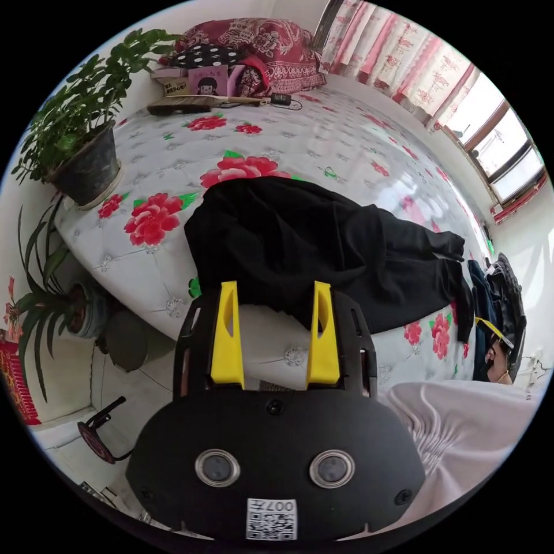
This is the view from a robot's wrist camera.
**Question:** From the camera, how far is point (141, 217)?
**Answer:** Approximately 10.5 inches

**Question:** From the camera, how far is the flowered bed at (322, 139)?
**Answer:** Approximately 18.5 inches

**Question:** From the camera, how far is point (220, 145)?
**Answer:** Approximately 14.3 inches

